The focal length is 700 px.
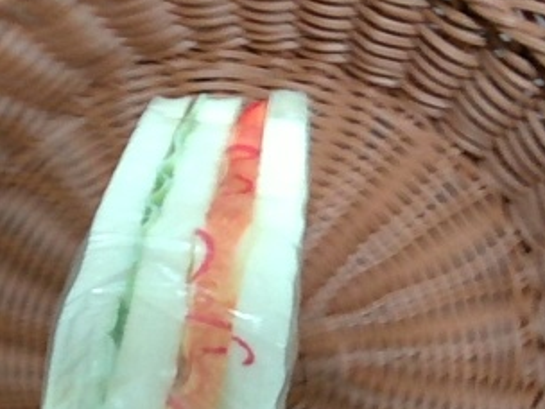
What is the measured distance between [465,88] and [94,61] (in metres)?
0.121

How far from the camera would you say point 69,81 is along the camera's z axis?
240 millimetres

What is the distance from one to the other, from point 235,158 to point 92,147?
101 mm

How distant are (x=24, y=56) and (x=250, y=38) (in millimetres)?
75

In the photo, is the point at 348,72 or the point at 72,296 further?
the point at 348,72

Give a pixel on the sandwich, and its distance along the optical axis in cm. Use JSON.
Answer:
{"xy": [190, 365], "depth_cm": 13.6}

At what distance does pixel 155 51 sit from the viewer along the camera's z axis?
241 mm

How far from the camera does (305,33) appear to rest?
23.7cm

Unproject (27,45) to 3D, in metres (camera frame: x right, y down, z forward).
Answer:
(-0.079, -0.051, 0.224)

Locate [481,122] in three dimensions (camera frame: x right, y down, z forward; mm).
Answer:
(65, -25, 232)

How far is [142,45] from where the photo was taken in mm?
239

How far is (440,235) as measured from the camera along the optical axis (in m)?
0.243

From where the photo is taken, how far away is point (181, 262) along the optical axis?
147mm

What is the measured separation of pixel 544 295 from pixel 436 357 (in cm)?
4.1

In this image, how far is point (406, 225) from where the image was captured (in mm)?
244

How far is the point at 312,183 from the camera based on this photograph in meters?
0.246

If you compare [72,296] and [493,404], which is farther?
[493,404]

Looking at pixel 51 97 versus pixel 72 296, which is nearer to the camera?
pixel 72 296
